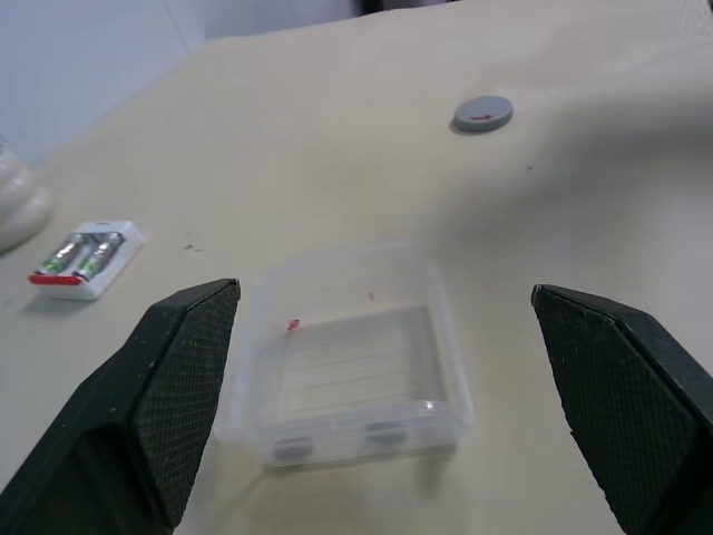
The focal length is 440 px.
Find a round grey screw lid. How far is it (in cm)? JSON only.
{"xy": [484, 114], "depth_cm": 37.2}
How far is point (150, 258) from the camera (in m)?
0.35
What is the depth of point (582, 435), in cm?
8.2
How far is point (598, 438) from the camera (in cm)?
7.6
